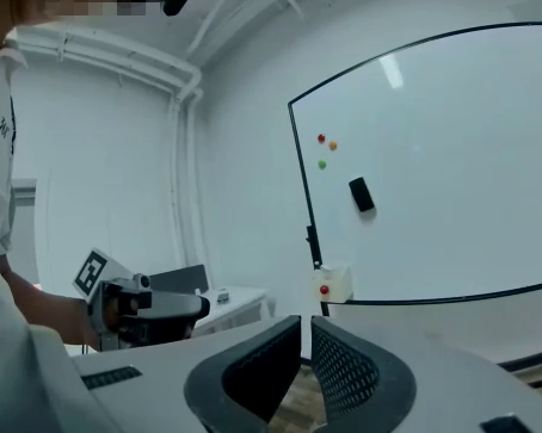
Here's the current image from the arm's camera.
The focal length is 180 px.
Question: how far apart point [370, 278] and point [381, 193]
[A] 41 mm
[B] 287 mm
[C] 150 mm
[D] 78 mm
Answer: B

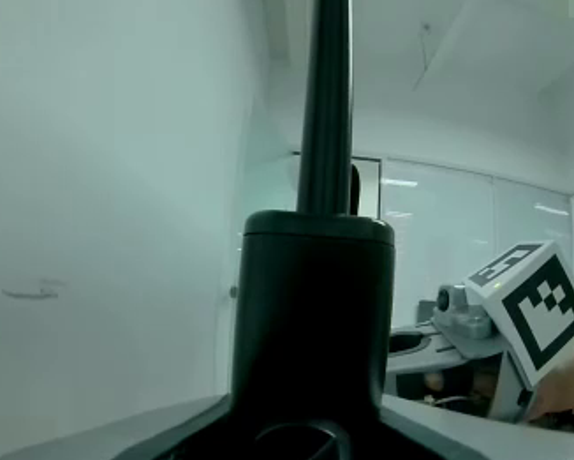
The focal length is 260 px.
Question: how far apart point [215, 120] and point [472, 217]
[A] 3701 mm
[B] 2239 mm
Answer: B

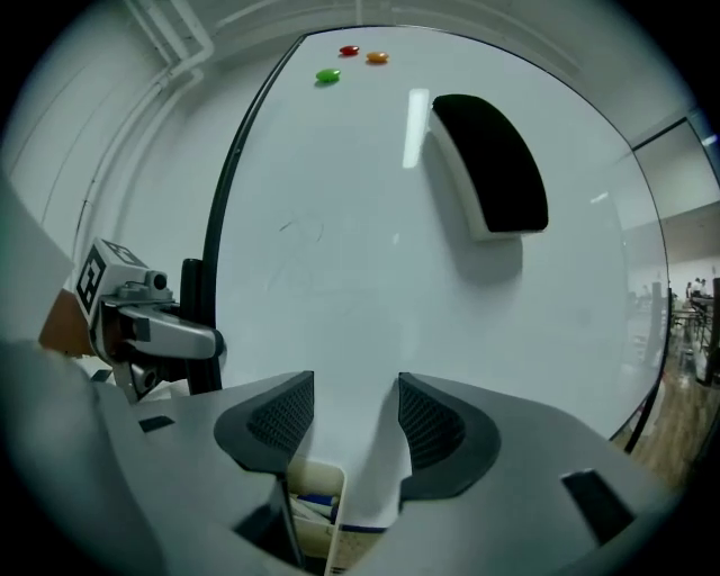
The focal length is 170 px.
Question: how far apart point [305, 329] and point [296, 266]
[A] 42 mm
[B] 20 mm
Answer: A

